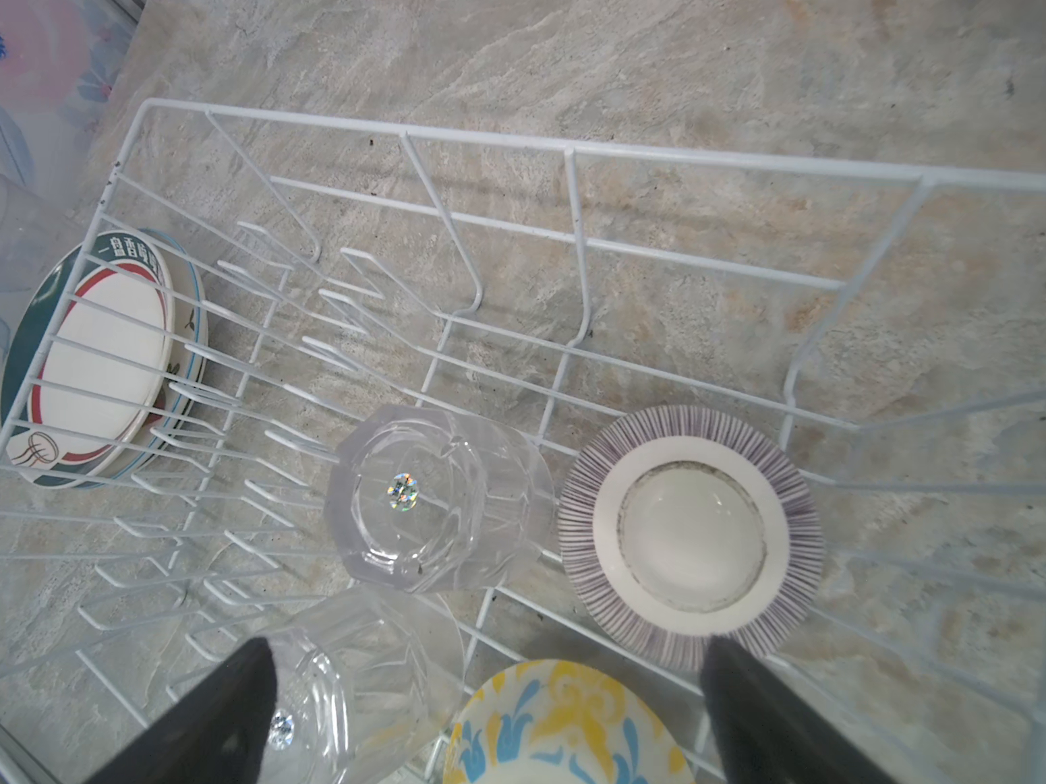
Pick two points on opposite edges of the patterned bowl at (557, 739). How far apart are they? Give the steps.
Actual size ≈ 9.9 cm
Edges: (451, 734), (670, 734)
Apparent size = 670 - 451 = 219 px
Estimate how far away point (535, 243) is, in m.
0.304
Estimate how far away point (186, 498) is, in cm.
33.3
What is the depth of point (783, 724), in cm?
6.9
